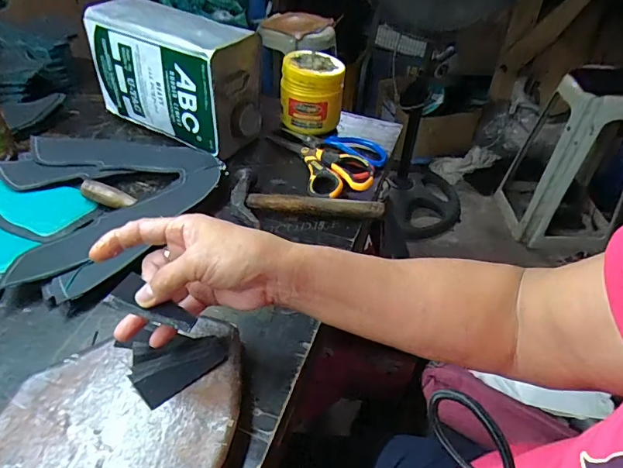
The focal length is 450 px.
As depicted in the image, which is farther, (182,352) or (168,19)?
(168,19)

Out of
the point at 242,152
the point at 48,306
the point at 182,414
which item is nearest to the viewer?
the point at 182,414

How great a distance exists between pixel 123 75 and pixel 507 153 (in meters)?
1.531

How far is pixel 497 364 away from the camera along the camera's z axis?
35.1 centimetres

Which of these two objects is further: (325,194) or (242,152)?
(242,152)

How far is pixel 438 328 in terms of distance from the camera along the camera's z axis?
1.122ft

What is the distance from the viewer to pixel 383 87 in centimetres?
201.7

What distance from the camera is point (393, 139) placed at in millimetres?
691

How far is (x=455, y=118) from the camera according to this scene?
5.802 ft

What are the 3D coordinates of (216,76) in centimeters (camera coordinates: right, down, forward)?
(-11.8, -19.5, 55.2)

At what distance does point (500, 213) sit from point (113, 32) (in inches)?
57.86

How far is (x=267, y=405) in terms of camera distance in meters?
0.365

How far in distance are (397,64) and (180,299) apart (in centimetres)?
201.0

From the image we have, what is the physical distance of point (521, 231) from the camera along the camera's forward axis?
151.3cm

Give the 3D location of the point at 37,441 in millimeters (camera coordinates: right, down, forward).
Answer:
(-196, 148, 319)

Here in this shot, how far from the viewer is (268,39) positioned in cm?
166.7

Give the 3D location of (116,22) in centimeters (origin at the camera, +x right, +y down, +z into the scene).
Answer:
(-26.2, -28.4, 59.8)

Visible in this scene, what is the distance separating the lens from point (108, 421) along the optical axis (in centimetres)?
33.2

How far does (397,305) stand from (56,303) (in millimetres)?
319

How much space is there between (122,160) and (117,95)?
14.1cm

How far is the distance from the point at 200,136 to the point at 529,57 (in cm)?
132.7

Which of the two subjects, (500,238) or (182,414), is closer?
(182,414)

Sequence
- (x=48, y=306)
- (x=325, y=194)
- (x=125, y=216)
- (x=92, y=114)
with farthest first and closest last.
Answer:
(x=92, y=114) > (x=325, y=194) > (x=125, y=216) > (x=48, y=306)
